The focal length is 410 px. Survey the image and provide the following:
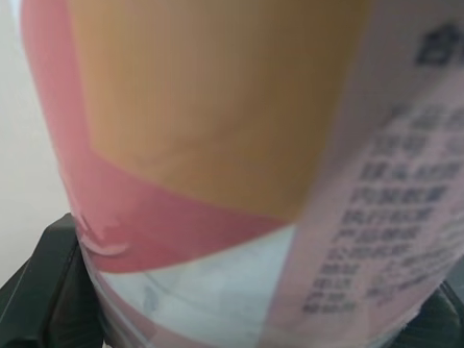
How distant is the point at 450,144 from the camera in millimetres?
45

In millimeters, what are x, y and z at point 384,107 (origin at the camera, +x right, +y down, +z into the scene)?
(14, -6, 41)

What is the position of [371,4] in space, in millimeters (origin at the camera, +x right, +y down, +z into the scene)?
(12, -14, 36)

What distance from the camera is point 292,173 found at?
4.4cm

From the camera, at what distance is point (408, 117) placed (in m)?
0.042

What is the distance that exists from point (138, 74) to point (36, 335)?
38 millimetres

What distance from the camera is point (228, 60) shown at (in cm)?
3.8

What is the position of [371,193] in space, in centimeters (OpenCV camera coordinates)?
(1.5, 0.2, 4.7)

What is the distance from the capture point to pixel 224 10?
0.037 metres

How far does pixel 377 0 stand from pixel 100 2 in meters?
0.025

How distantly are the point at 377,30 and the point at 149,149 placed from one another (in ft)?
0.082

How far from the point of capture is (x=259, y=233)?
0.049m

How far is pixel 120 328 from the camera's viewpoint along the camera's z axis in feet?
0.199

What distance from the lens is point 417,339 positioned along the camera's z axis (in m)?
0.067

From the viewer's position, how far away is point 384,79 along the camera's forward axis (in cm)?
3.9
